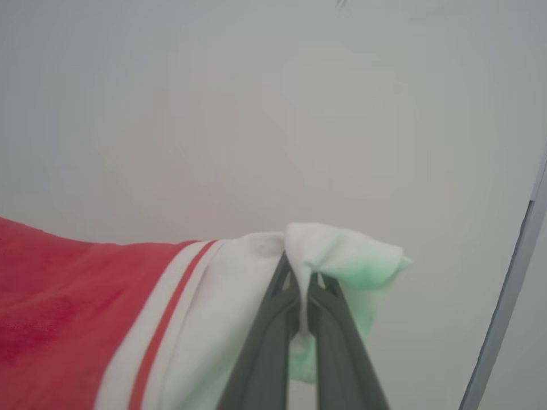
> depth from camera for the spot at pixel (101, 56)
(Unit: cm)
36.9
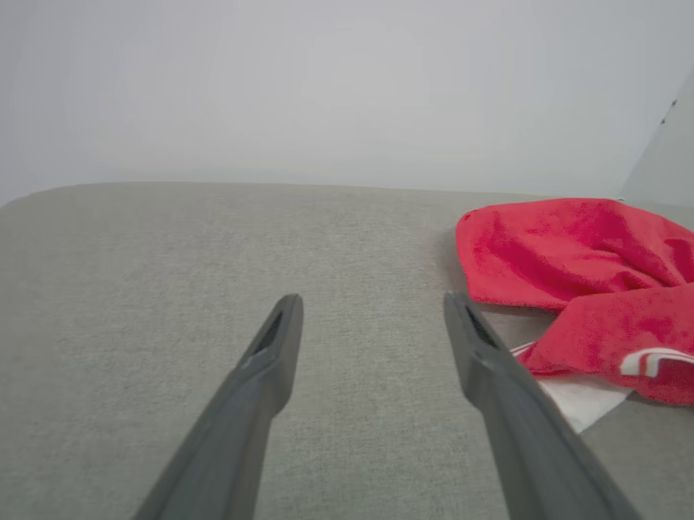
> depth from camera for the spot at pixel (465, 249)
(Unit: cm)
29.4
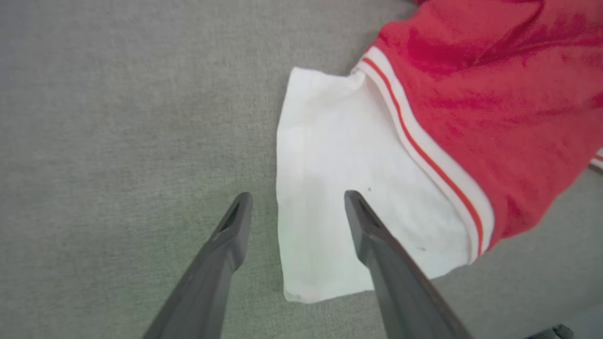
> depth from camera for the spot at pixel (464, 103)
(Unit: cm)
16.0
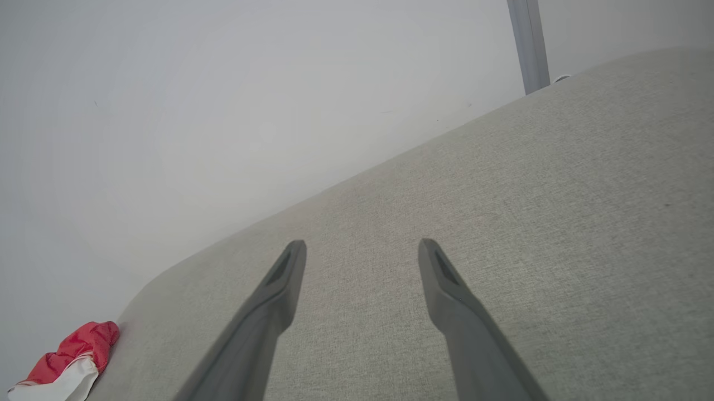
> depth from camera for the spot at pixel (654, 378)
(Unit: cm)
12.8
